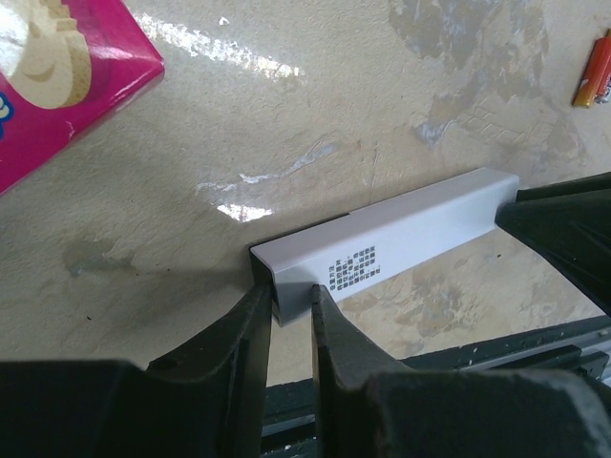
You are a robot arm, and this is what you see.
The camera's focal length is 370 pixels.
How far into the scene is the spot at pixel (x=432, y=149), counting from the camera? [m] About 0.195 meters
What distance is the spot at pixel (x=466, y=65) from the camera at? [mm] About 188 millimeters
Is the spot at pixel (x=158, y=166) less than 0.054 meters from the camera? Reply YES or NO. NO
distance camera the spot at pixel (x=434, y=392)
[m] About 0.032 meters
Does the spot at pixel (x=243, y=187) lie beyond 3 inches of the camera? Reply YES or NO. YES
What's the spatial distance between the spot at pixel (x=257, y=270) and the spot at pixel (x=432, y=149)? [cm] About 11.3 centimeters
